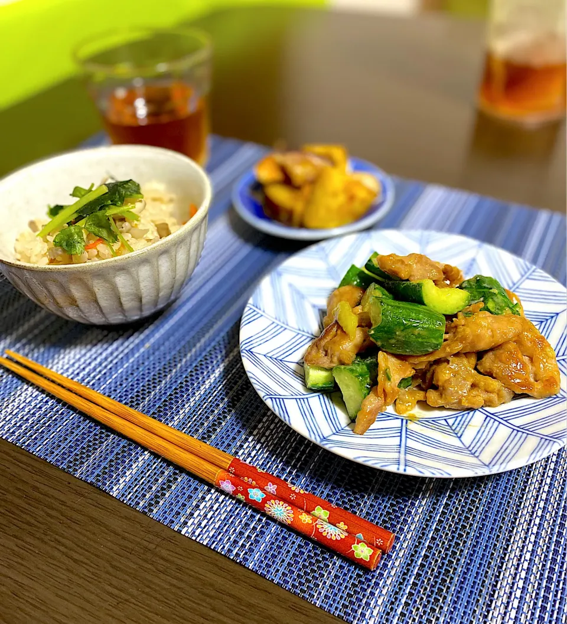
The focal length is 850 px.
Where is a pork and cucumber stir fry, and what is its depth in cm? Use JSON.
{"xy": [426, 340], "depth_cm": 42.6}
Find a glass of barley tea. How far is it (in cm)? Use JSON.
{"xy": [152, 87], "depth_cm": 66.2}
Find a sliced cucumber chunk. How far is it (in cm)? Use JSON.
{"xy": [430, 295], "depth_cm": 44.1}
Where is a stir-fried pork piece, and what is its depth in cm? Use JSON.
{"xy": [473, 335], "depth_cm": 42.8}
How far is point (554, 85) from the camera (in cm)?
72.6
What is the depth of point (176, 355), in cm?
50.4
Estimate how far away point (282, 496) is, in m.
0.411
